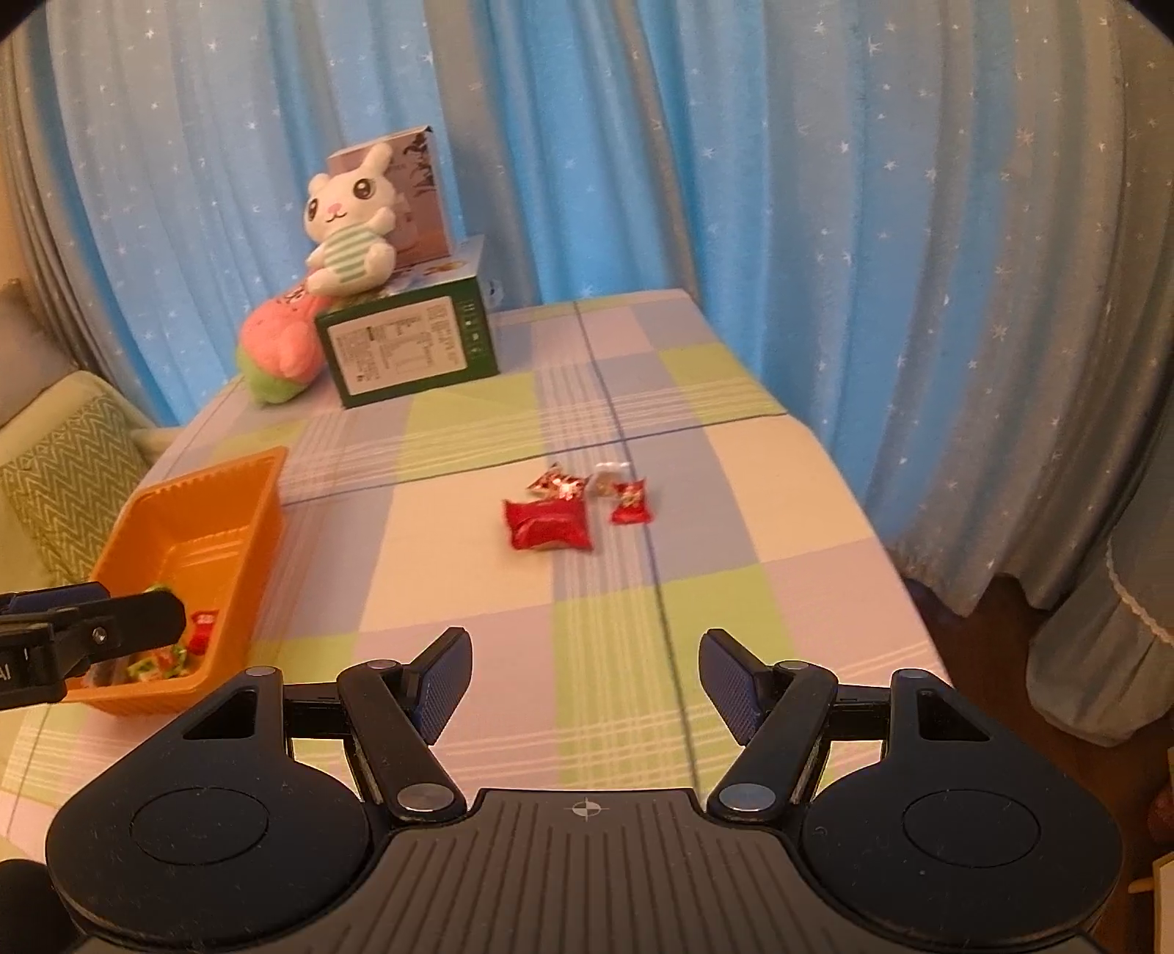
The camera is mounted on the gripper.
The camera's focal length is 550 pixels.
(1) How much jaw opening does the small candy @ (540, 525) require?
Solution: Approximately 35 millimetres
(2) Give me the longest visible dimension of the small candy @ (540, 525).
Solution: Approximately 57 millimetres
(3) Give the depth of the pink plush relative to the camera.
Solution: Approximately 620 millimetres
(4) In this picture, how far from the camera is the tray?
Solution: Approximately 475 millimetres
